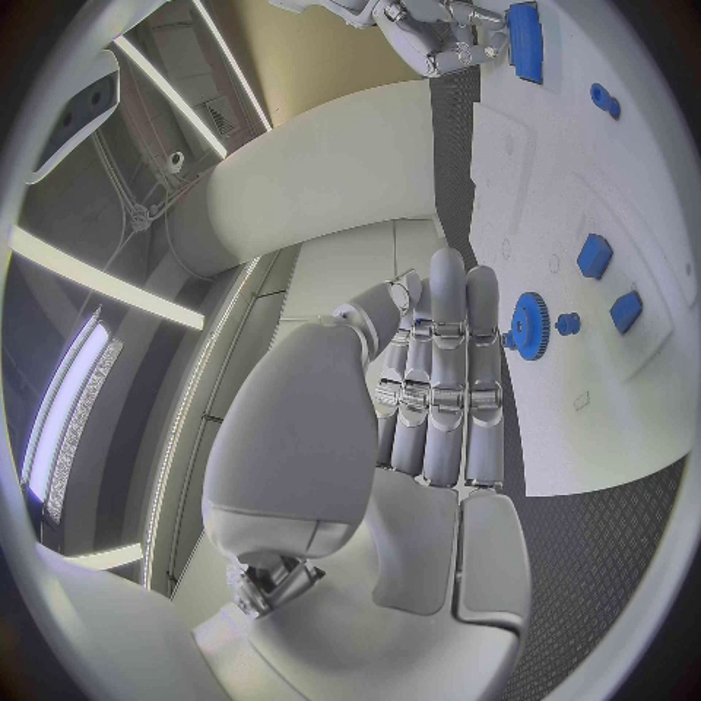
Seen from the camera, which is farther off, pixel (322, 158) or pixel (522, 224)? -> Pixel (322, 158).
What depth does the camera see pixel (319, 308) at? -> About 51 inches.
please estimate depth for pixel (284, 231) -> About 46 inches.
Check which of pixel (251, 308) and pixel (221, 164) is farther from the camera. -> Pixel (251, 308).
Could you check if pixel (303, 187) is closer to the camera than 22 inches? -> Nope.
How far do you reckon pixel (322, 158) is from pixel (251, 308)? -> About 51 inches.
